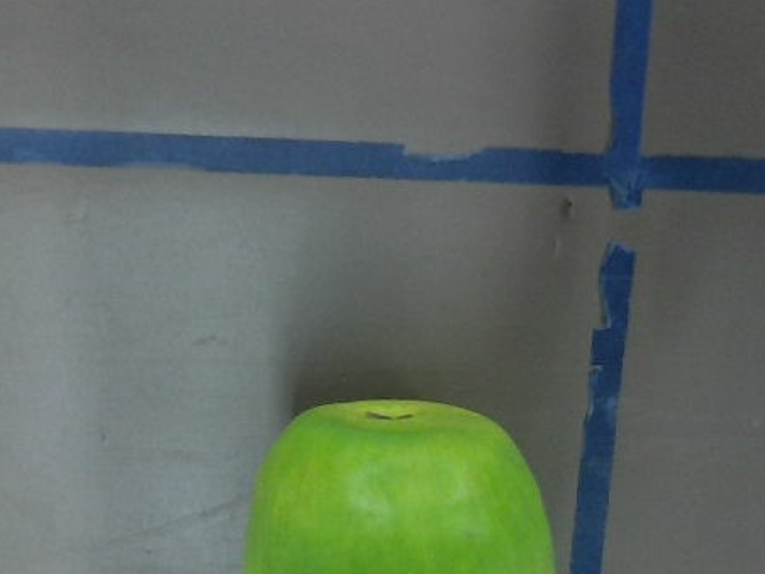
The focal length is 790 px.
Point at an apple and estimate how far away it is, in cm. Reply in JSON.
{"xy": [399, 568], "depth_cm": 17.6}
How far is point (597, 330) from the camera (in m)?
0.228
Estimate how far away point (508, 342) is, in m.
0.229
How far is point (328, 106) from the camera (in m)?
0.215
